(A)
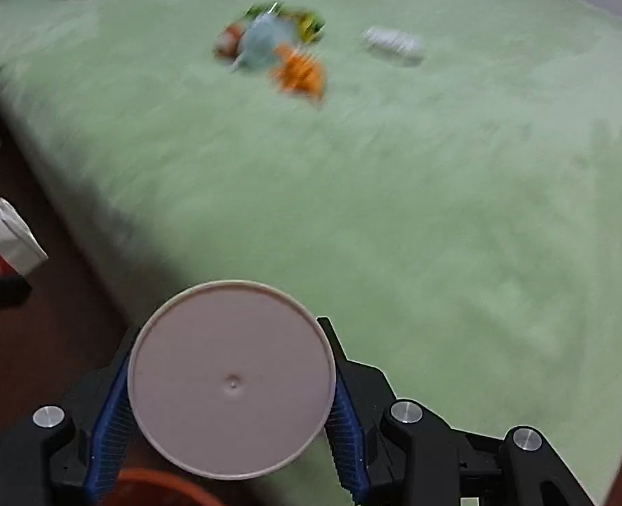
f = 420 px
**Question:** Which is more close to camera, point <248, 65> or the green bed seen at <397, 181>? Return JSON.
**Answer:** {"answer": "green bed seen at <397, 181>"}

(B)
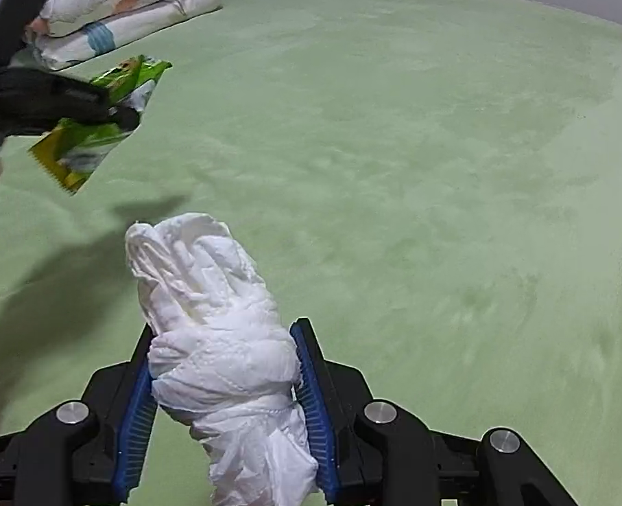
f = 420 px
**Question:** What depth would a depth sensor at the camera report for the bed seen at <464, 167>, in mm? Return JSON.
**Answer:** {"answer_mm": 400}

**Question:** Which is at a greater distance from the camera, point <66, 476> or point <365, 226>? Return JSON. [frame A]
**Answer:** {"answer": "point <365, 226>"}

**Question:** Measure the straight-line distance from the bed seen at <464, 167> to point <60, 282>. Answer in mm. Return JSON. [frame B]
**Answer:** {"answer_mm": 396}

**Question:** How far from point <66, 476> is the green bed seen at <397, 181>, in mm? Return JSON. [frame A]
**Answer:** {"answer_mm": 292}

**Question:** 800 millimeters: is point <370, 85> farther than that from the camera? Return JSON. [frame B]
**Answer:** {"answer": false}

